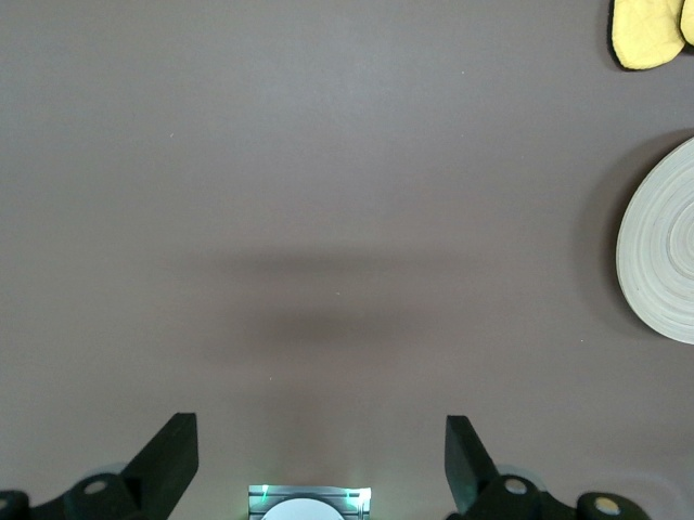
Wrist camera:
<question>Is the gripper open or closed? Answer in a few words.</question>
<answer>It is open.</answer>
<question>If I'm looking through this camera, how far away is pixel (x=432, y=145) (metres)? No need to be exact.</question>
<answer>0.54</answer>
<question>How far is pixel (x=448, y=143) from pixel (x=655, y=212) (metres)? No need to be exact.</question>
<answer>0.28</answer>
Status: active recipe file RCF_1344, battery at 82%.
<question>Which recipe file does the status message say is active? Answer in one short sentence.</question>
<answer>The active recipe file is RCF_1344.</answer>
<question>Less than 0.3 meters between the lens and the plate seen at (x=662, y=248)? True or false?</question>
<answer>False</answer>
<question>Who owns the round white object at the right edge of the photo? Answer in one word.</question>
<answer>Unknown</answer>
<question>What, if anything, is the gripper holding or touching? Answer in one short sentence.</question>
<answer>The gripper isn't holding or touching anything.</answer>
<question>how far is it the plate seen at (x=662, y=248) to pixel (x=558, y=312)
Answer in metres. No need to be exact.</question>
<answer>0.15</answer>
